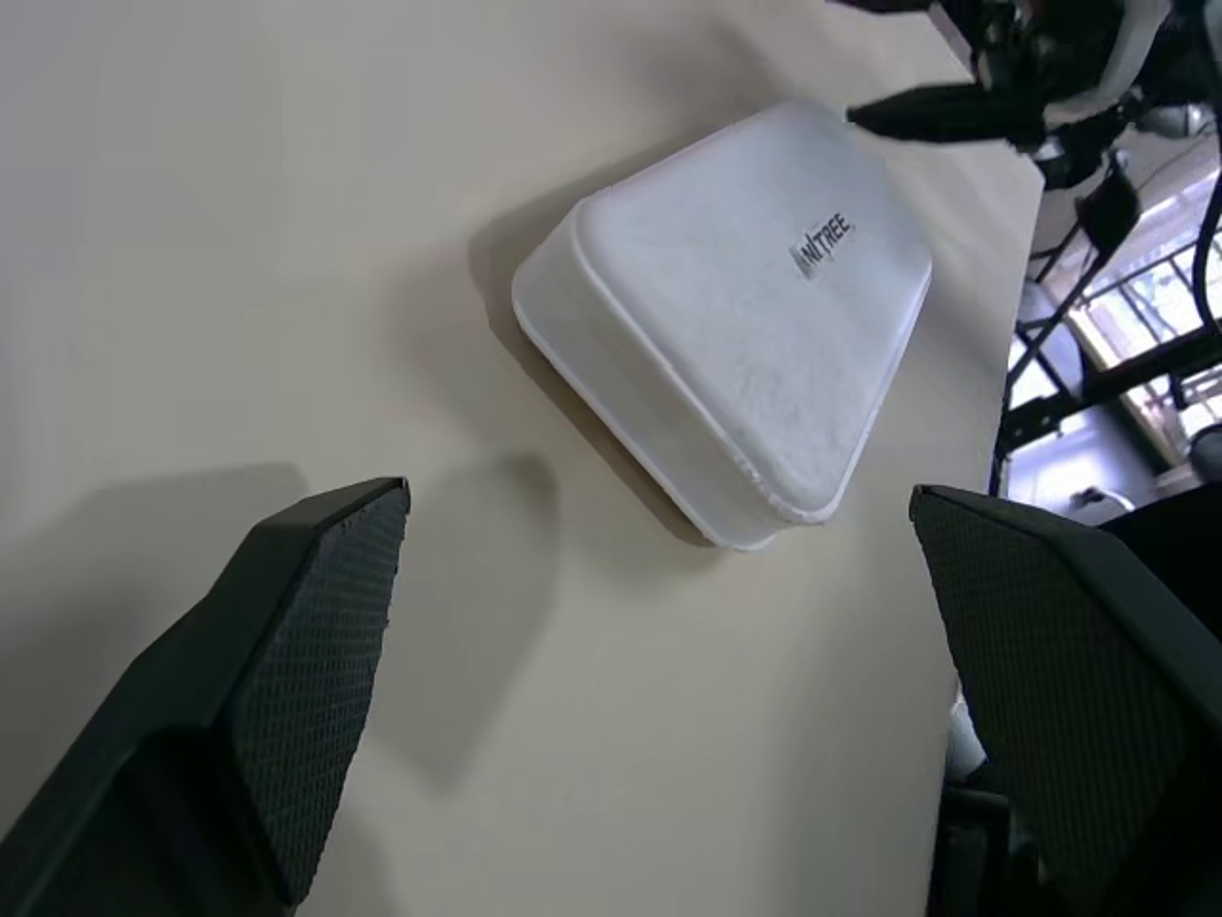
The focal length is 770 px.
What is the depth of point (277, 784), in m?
0.06
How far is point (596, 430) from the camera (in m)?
0.17
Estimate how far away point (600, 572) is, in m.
0.16
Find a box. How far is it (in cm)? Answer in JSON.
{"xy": [737, 354], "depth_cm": 16.2}
